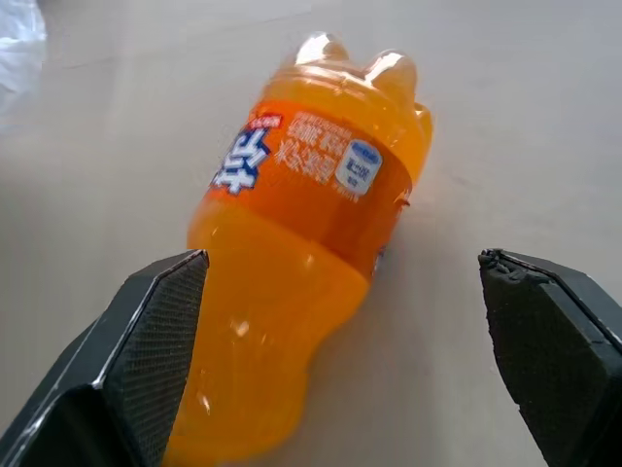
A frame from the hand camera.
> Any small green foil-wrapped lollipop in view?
no
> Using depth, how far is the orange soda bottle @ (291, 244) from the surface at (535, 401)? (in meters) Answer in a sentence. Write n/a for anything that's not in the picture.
That's roughly 0.069 meters.
